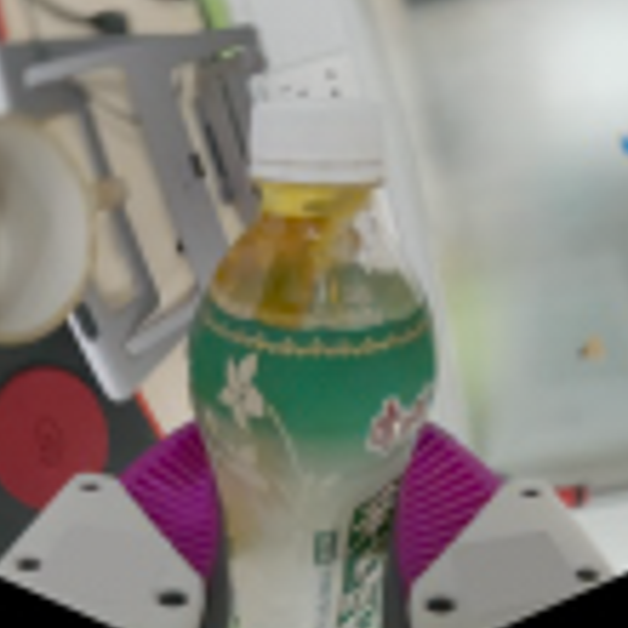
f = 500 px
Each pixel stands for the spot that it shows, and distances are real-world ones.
the spot at <413, 339> to the spot at <528, 339> straight line:
0.412 meters
the spot at <499, 99> to the spot at <162, 2> straight line:
0.297 meters
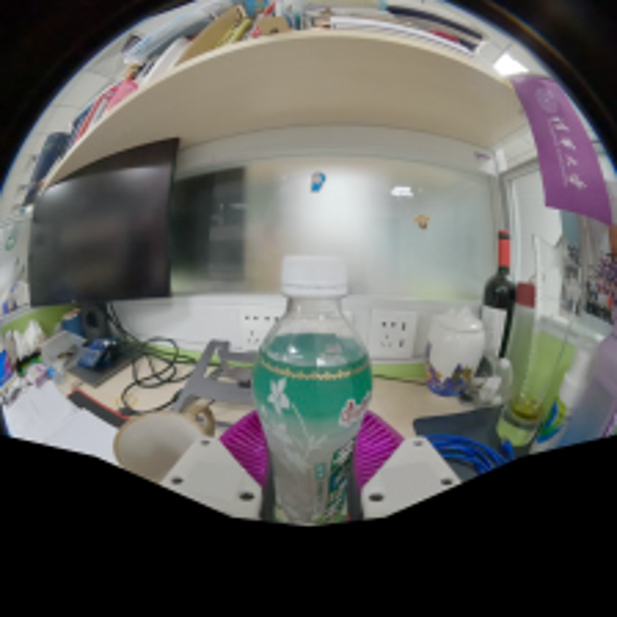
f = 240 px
the spot at <337, 428> to the spot at <323, 312> straight line:
0.049 meters
the spot at <117, 260> to the spot at <282, 304> straight line:
0.350 meters
